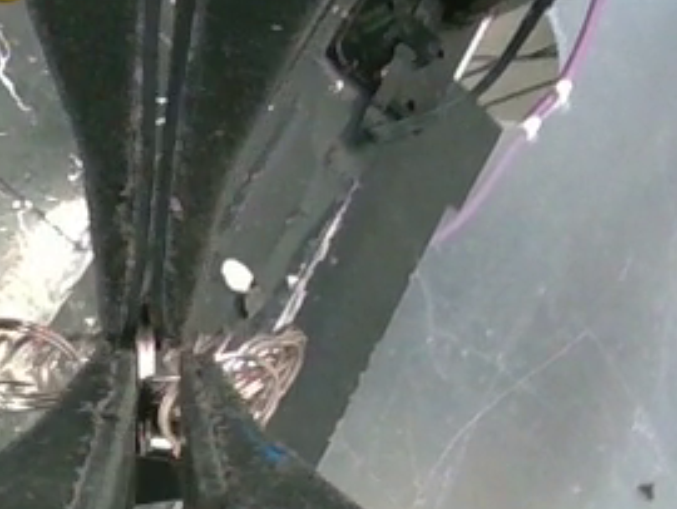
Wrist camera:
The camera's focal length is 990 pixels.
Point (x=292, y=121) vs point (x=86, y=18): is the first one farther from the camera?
Yep
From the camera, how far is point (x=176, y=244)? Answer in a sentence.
It's roughly 12.7 centimeters from the lens.
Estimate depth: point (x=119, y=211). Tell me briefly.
Around 12.2 centimeters.
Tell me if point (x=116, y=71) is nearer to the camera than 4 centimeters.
Nope
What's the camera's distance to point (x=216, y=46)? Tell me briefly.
Roughly 10.4 centimeters from the viewpoint.
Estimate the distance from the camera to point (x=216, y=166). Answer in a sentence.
I'd estimate 11.8 centimeters.
